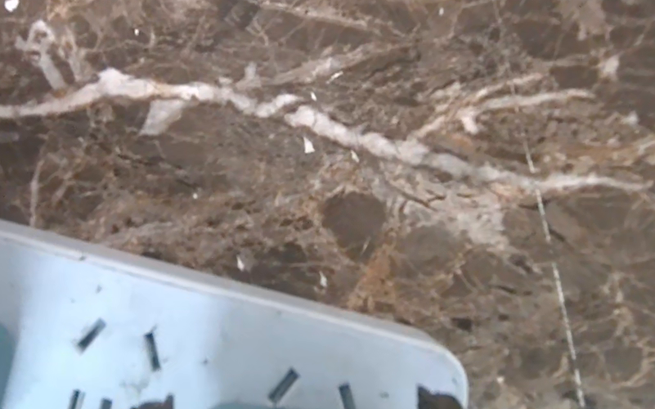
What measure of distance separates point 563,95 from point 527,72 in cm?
1.1

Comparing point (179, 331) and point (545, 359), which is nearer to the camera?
point (179, 331)

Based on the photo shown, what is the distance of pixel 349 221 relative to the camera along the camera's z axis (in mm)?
148

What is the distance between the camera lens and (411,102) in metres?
0.149

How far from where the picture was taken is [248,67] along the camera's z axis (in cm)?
14.9

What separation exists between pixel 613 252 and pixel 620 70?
1.75 inches

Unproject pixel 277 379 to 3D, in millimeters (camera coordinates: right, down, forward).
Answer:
(-11, 32, 118)

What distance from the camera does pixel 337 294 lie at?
14.8 cm

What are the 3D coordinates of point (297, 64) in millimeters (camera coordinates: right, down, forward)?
(-9, -37, 149)

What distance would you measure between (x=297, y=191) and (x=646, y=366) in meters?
0.095

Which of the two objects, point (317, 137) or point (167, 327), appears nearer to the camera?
point (167, 327)

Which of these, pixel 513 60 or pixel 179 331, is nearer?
pixel 179 331

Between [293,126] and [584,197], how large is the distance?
78mm

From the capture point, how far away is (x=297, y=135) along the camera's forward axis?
0.148 meters

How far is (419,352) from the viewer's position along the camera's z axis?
118 mm

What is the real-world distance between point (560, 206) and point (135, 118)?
0.116m

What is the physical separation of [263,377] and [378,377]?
23mm

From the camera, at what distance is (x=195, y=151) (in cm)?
14.8

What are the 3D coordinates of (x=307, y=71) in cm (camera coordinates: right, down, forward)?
(-0.6, -3.5, 14.9)

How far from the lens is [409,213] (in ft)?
0.486

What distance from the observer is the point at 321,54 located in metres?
0.149
